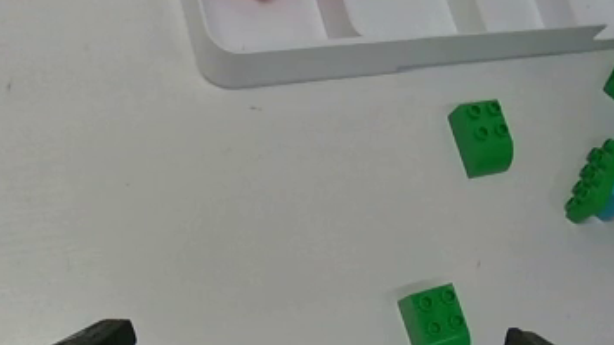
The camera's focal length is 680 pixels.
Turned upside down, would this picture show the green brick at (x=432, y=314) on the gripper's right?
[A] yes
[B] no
B

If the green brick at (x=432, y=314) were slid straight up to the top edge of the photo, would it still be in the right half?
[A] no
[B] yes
B

